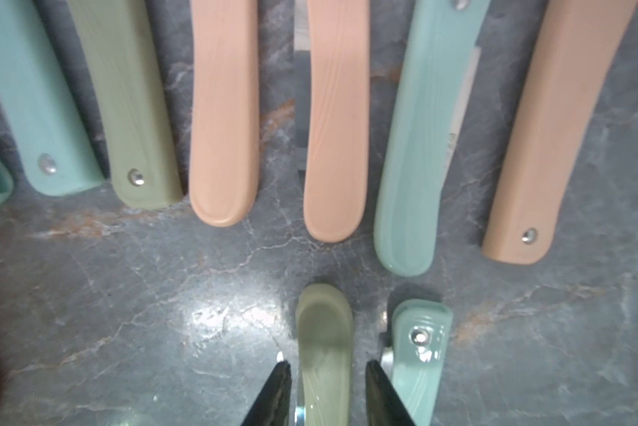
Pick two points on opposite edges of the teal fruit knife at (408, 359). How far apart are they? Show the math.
Physical size ≈ 2.4 cm
Edges: (382, 354), (442, 367)
Size in pixels = √((442 − 382)² + (367 − 354)²) = 61 px
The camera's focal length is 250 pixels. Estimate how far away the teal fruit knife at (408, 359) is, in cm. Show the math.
Distance = focal length × physical size / size in pixels = 250 × 2.4 / 61 = 9.8 cm
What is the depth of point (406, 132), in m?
0.086
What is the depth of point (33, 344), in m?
0.113
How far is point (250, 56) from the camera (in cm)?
8.1
